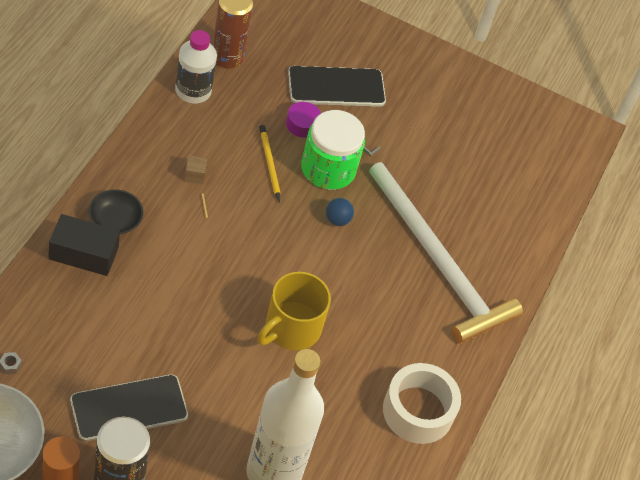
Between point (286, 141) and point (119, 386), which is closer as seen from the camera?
point (119, 386)

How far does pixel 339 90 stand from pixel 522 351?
32.78 inches

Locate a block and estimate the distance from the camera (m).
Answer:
(84,244), 2.089 m

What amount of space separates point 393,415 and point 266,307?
0.824 feet

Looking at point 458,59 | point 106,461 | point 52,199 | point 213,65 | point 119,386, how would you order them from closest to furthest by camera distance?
point 106,461 → point 119,386 → point 213,65 → point 458,59 → point 52,199

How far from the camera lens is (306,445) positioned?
1.855 m

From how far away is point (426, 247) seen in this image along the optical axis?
221.4 centimetres

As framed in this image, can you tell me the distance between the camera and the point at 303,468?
192.8 cm

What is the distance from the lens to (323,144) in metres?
2.189

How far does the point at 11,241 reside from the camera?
2914mm

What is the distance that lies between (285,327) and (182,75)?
468 millimetres

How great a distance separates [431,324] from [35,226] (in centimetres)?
108.3

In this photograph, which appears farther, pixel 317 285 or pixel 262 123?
pixel 262 123

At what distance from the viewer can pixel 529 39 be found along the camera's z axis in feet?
11.309

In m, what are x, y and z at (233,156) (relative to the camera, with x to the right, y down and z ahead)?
(-0.133, -0.129, 2.274)

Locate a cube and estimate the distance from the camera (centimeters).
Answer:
(195, 170), 221.2 centimeters

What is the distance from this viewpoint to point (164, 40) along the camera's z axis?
3.271 meters

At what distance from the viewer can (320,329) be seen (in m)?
2.082

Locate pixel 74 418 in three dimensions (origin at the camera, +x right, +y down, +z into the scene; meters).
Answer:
(-0.329, 0.239, 1.979)
